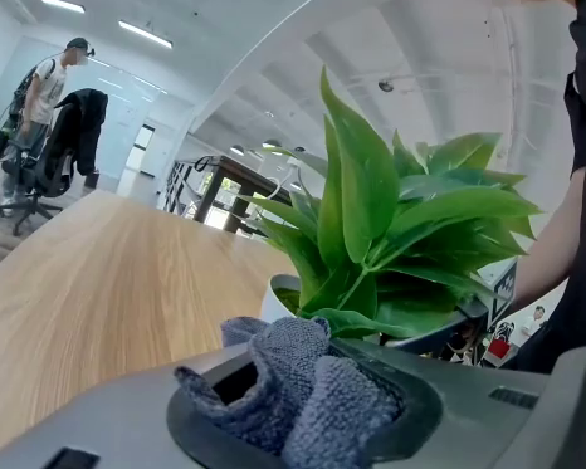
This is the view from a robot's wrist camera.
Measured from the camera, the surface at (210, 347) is eighteen centimetres away.
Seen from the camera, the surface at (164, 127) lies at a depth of four hundred fifty-two centimetres.
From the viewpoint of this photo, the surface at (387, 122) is three hundred fifty centimetres away.
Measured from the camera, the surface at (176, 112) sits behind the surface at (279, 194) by three hundred thirty-eight centimetres.
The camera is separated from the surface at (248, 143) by six hundred forty-two centimetres.
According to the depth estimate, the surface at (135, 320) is sixteen centimetres from the camera.
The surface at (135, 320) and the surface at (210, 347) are nine centimetres apart.
